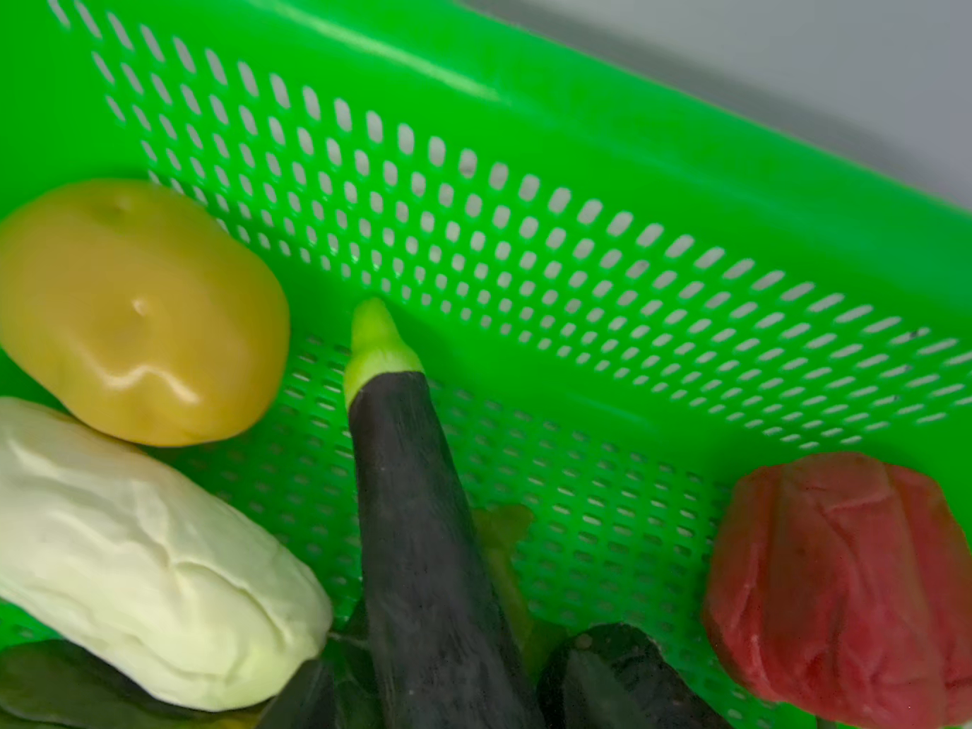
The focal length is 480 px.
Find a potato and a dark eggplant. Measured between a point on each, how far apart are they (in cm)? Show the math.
Potato: pixel (133, 315), depth ≈ 12.3 cm
Dark eggplant: pixel (419, 513), depth ≈ 13.3 cm
Difference across the image ≈ 8.9 cm
Depth difference = 13.3 - 12.3 = 1.0 cm
Total distance = √(difference across the image² + depth difference²) = √(8.9² + 1.0²) = 9.0 cm
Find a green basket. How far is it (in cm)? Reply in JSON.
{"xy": [582, 257], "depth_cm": 12.4}
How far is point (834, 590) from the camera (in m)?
0.128
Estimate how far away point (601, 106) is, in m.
0.095
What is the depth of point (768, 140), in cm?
9.6
